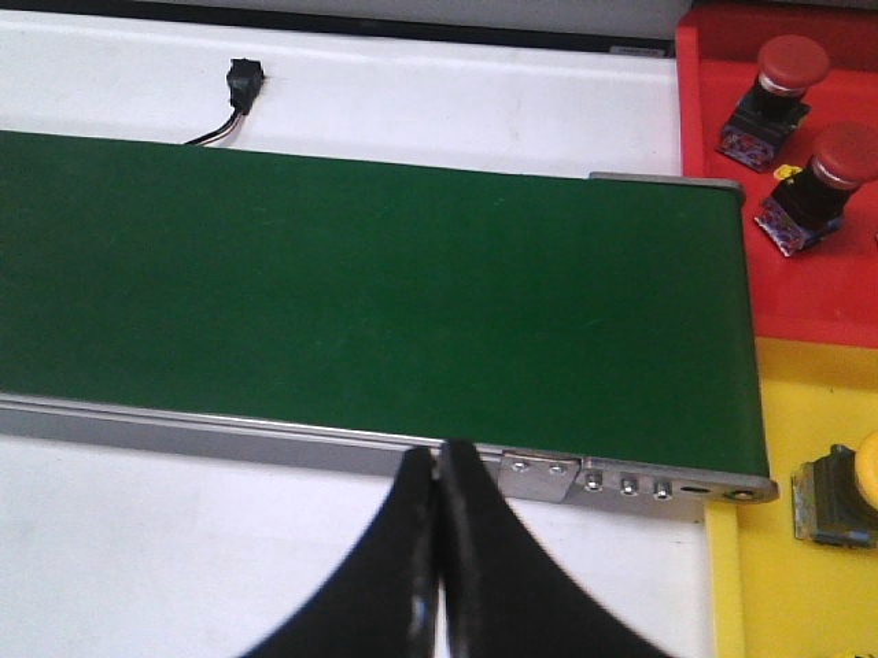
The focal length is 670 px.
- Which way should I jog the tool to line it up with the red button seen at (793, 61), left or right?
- Right
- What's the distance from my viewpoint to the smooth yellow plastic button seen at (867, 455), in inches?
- 10.9 inches
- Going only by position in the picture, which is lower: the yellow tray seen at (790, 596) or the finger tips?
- The yellow tray seen at (790, 596)
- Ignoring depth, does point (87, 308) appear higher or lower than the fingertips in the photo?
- Higher
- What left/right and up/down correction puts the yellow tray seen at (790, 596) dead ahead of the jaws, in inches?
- 6.4 inches to the right, then 6.5 inches down
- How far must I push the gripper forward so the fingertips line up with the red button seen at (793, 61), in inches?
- 12.1 inches
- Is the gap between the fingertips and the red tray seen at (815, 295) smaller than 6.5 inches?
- No
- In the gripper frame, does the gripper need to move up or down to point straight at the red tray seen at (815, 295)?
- Down
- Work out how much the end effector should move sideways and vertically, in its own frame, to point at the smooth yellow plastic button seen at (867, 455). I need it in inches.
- 6.7 inches to the right, then 3.2 inches down
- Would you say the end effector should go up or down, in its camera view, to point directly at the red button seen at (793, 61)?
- Up
